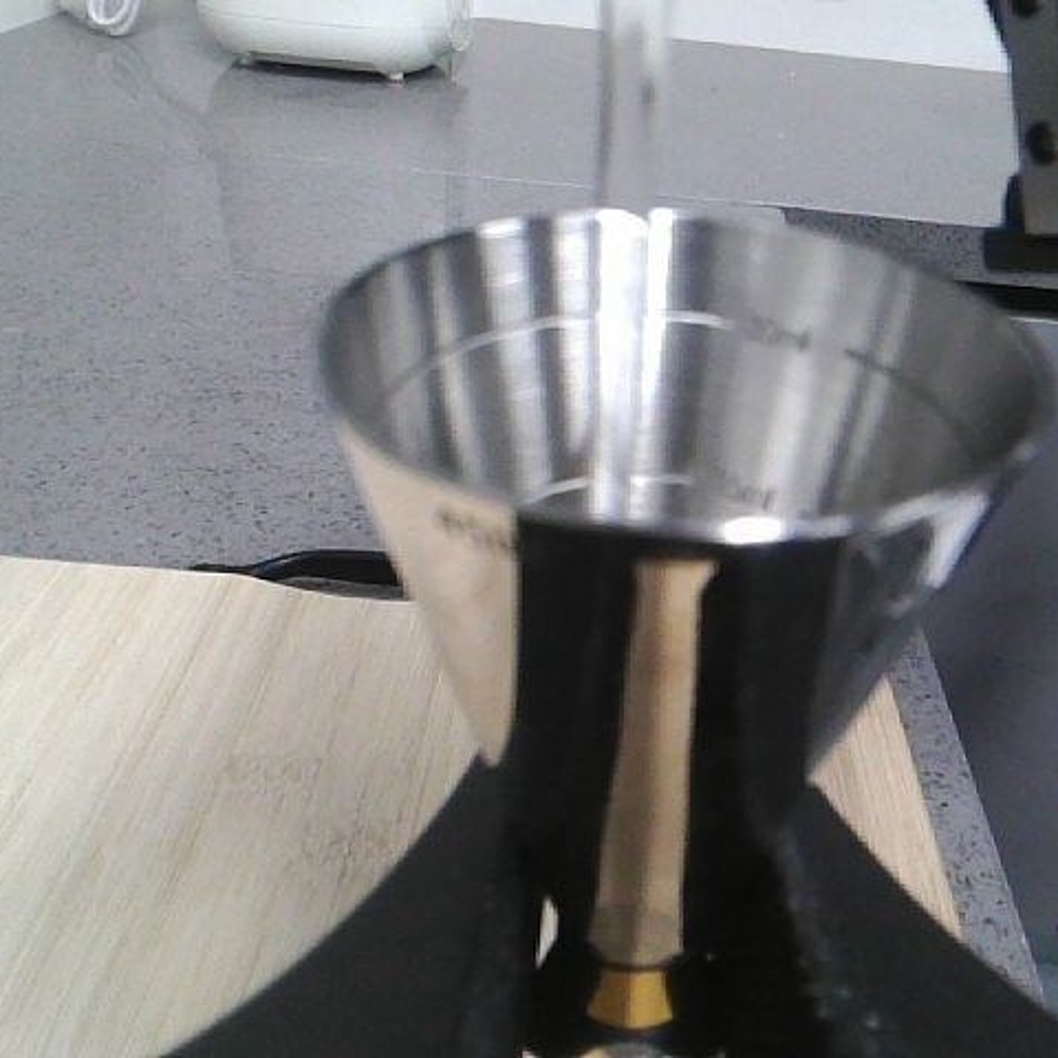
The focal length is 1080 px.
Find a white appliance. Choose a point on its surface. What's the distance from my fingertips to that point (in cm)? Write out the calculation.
Where the fingertips would meet: at (634, 794), depth ≈ 11.6 cm
White appliance: at (395, 38), depth ≈ 87.5 cm
Forward = object depth − fingertip depth = 87.5 − 11.6 = 75.9 cm
Right of the fingertips ≈ -19.4 cm
Down from the fingertips ≈ -39.0 cm
Distance = √(forward² + right² + down²) = √(75.9² + (-19.4)² + (-39.0)²) = 87.5 cm
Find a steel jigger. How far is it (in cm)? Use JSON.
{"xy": [677, 457], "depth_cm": 10.2}
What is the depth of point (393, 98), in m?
0.87
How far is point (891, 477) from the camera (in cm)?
9.0
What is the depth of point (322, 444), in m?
0.40
